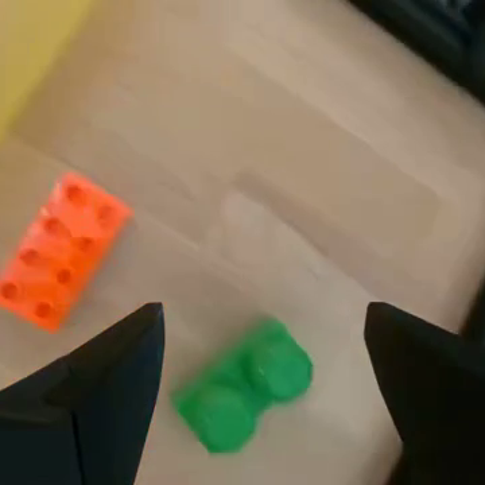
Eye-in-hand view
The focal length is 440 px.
To center on the orange studded block located at (81, 220), the arm must translate left.
The distance from the fingertips to the green two-stud block located at (257, 377) is 8.8 cm.
In the gripper's forward direction, the gap from the tips to the orange studded block located at (81, 220) measures 7.7 cm.
